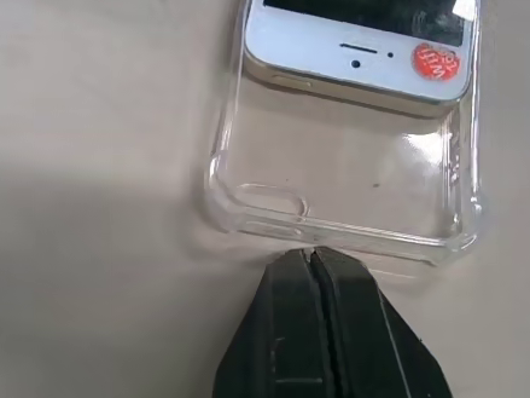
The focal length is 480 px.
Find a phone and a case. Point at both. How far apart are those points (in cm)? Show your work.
Phone: at (374, 29), depth ≈ 11.2 cm
Case: at (307, 168), depth ≈ 10.8 cm
Difference in the image plane ≈ 3.7 cm
Depth difference = 11.2 − 10.8 = 0.4 cm
Straight-line distance = √(difference in the image plane² + depth difference²) = √(3.7² + 0.4²) = 3.7 cm
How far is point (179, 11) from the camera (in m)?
0.115
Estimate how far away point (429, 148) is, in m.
0.112
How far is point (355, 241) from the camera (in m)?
0.104
